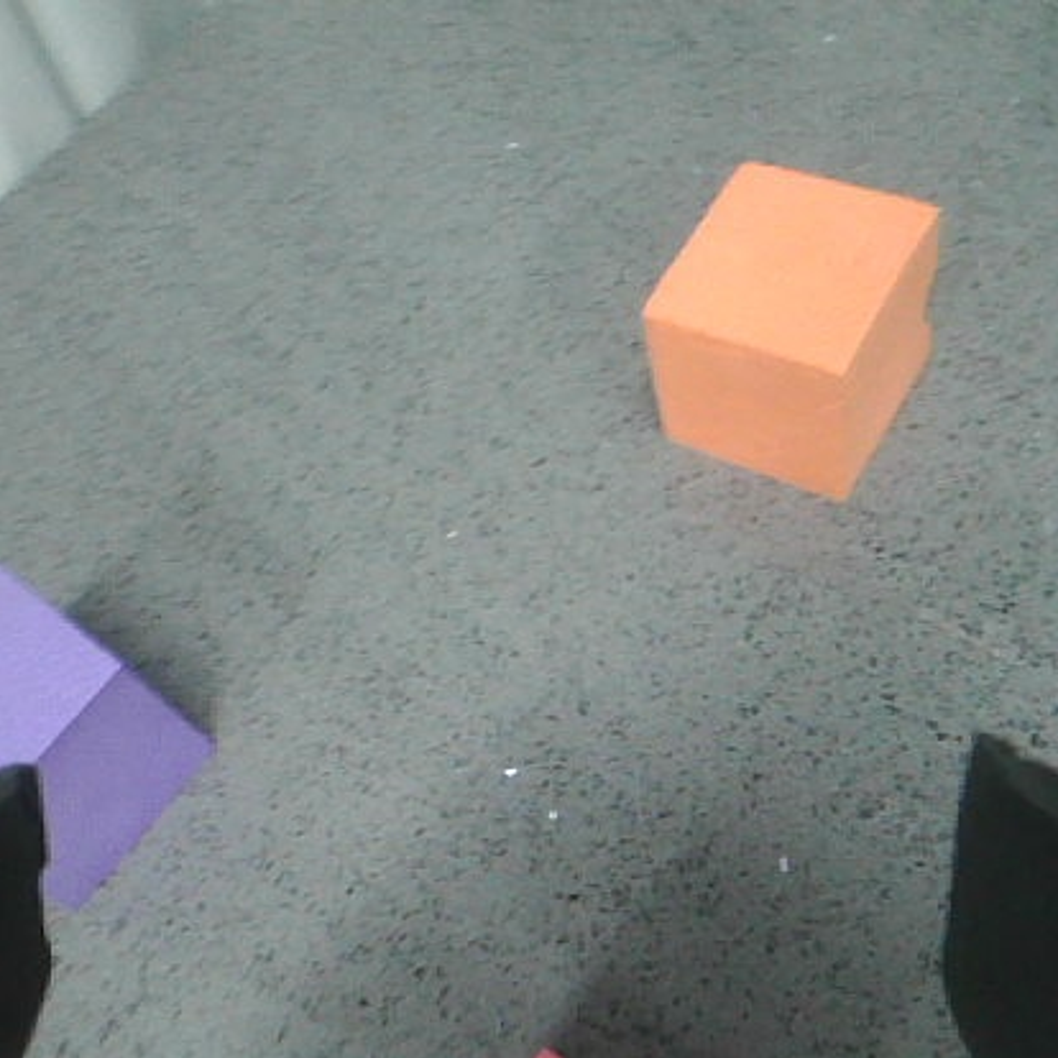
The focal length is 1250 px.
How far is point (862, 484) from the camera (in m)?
0.37
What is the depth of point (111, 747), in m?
0.34
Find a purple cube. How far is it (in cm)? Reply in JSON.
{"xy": [3, 683], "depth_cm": 33.5}
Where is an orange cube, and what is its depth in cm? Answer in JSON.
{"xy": [785, 318], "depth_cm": 32.9}
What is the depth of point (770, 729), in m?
0.34
